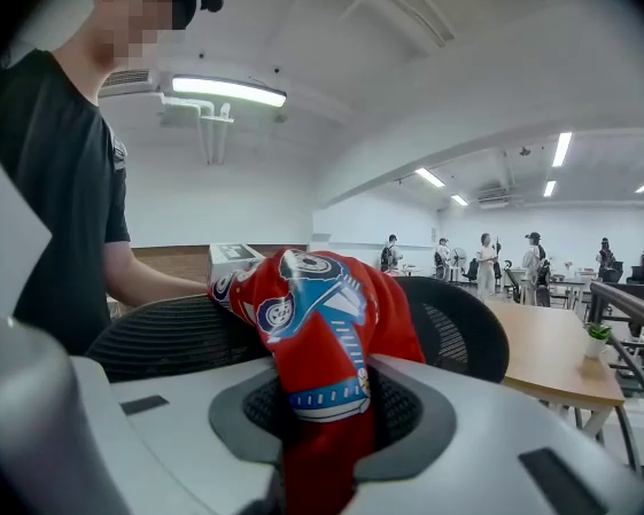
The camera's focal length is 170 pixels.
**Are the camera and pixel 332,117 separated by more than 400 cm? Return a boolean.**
false

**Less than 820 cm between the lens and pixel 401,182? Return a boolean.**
true

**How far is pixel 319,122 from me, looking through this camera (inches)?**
roughly 97.6 in

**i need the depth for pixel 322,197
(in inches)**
roughly 124.2 in

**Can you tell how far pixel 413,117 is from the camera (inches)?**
roughly 56.4 in

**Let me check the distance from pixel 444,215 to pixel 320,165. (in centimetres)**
roughly 510.1 cm

